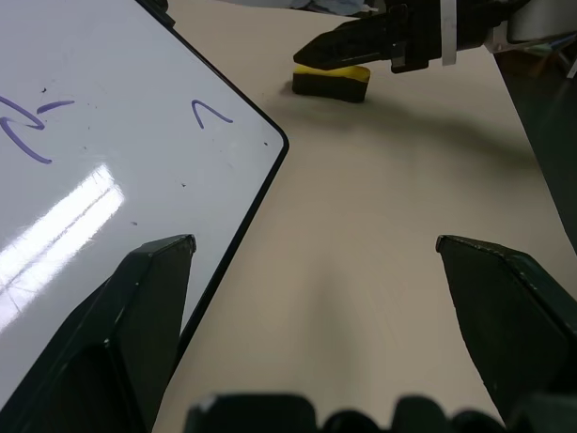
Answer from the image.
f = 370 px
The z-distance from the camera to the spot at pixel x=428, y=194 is 25.3 cm.
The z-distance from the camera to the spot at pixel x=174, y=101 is 20.5 cm.
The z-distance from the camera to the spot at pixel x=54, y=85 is 16.1 cm.
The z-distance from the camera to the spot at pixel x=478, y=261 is 8.3 cm.
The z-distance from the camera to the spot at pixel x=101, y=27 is 19.3 cm.
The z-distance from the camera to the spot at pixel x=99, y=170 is 15.7 cm.
